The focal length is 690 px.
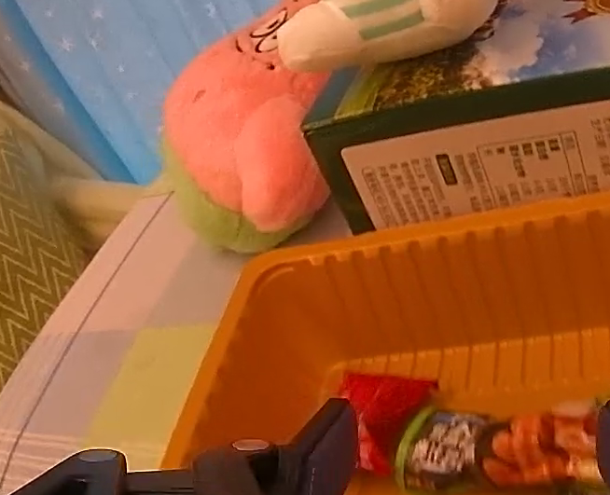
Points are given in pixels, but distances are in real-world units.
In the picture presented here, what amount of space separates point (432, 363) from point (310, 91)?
7.82 inches

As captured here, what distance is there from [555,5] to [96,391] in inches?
15.11

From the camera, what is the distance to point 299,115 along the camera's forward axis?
0.434m

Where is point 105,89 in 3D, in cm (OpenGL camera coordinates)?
(-37.7, 28.5, -123.7)

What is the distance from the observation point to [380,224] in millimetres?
361

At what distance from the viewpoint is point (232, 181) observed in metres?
0.443

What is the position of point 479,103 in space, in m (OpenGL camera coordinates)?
(0.076, 0.064, -0.297)

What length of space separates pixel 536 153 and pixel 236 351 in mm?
172

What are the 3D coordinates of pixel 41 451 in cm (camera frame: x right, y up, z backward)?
(-19.1, -13.8, -45.3)

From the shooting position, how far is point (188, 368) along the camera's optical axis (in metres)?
0.447

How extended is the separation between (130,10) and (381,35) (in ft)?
2.749

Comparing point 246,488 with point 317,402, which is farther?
point 317,402

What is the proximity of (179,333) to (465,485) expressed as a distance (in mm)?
258

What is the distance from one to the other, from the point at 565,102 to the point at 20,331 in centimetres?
107.9

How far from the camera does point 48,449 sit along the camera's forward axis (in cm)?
45.1

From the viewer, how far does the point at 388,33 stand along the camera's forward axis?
31.6 centimetres

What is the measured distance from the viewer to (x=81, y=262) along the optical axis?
4.050 feet

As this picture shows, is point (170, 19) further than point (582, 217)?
Yes

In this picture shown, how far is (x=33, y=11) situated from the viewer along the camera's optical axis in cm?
117.3

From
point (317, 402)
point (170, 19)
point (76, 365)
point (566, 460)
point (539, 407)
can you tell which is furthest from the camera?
point (170, 19)

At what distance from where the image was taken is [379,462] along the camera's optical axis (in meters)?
0.303

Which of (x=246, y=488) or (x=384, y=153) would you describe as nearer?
(x=246, y=488)

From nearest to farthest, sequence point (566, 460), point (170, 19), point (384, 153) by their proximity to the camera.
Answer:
point (566, 460) < point (384, 153) < point (170, 19)
